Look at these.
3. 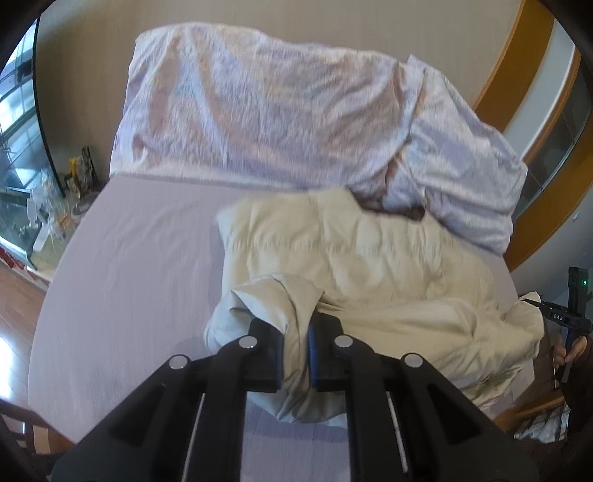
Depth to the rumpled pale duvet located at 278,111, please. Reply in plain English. Close to 35.7 cm.
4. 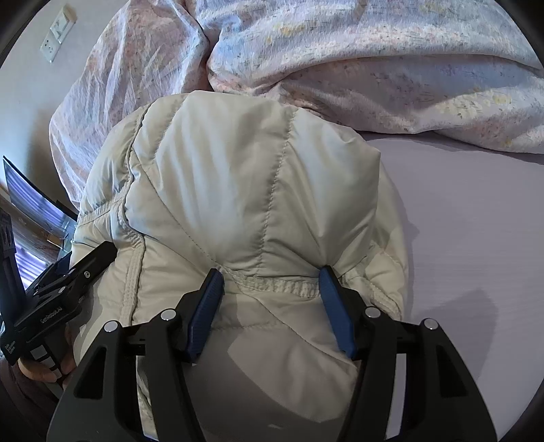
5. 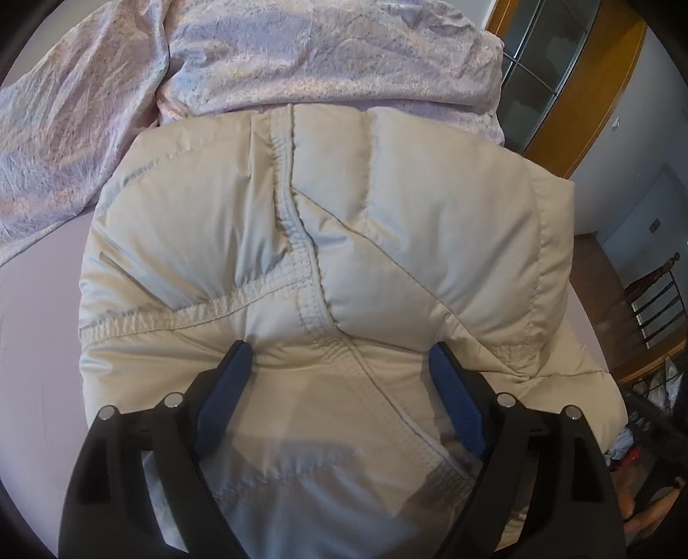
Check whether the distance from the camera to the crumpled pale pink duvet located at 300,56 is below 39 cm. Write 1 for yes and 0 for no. 1
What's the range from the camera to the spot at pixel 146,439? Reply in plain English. Close to 5.1 cm.
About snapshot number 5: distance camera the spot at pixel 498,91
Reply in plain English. Roughly 36.5 cm from the viewpoint.
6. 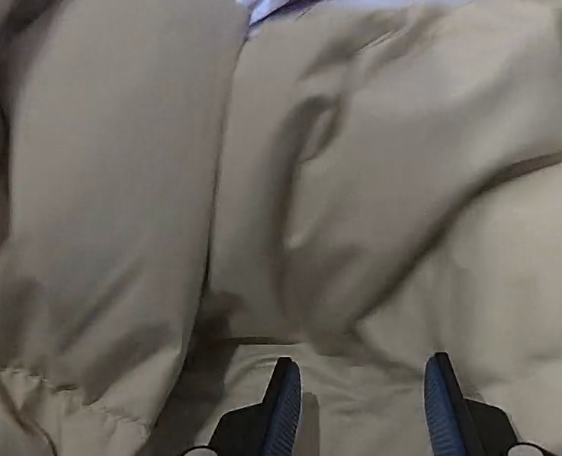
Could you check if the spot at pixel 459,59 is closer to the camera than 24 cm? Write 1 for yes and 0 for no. 1
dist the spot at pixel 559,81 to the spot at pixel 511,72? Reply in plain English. Around 1.6 cm, point to point.
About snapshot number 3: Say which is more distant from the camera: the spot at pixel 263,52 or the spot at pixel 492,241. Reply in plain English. That would be the spot at pixel 492,241.
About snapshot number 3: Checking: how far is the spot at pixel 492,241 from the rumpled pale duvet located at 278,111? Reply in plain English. They're about 72.1 cm apart.
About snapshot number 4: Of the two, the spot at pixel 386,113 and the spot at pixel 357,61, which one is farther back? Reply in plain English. It would be the spot at pixel 386,113.
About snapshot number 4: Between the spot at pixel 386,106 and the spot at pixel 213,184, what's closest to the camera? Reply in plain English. It's the spot at pixel 213,184.
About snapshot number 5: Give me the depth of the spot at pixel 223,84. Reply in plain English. About 22.1 cm.
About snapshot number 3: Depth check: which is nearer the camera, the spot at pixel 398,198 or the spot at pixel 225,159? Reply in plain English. The closer one is the spot at pixel 225,159.
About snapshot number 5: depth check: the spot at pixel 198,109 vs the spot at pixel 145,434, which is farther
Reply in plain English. The more distant is the spot at pixel 198,109.
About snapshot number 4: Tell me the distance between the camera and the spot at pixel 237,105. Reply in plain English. Close to 11.4 cm.
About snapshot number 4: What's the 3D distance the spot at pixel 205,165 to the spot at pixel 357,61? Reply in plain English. Best guess: 16.2 cm.
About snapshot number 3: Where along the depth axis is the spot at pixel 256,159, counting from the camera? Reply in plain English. Looks like 40.1 cm.
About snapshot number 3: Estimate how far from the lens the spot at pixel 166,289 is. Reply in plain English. Depth: 25.9 cm.
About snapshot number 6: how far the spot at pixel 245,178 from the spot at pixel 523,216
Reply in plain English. It comes to 7.4 cm.
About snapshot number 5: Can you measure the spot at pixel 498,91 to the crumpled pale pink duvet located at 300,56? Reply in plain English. Somewhere around 40.6 cm.
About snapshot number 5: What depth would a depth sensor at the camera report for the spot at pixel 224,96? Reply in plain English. The camera is 22.9 cm from the spot at pixel 224,96.
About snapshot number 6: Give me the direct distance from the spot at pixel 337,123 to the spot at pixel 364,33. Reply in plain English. Roughly 3.1 cm in a straight line.
